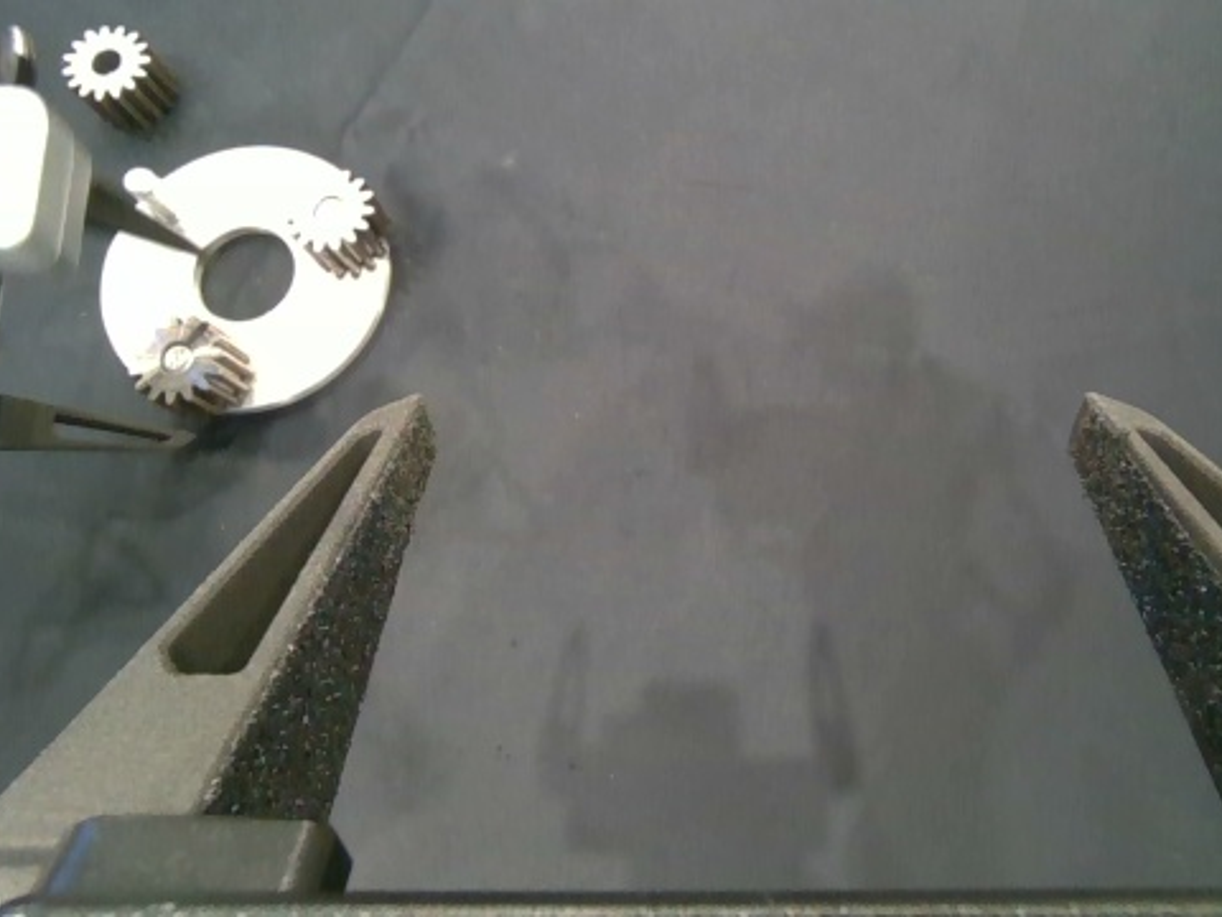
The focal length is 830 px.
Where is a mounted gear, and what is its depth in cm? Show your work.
Position in the image: (339, 230)
Endpoints: (316, 258), (376, 202)
Apparent size = √((376 - 316)² + (258 - 202)²) = 82 px
True size ≈ 4.0 cm
Distance from the camera = focal length × true size / apparent size = 830 × 4.0 / 82 = 40.5 cm
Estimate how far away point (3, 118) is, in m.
0.232
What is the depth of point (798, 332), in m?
0.399
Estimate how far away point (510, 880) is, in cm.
34.2
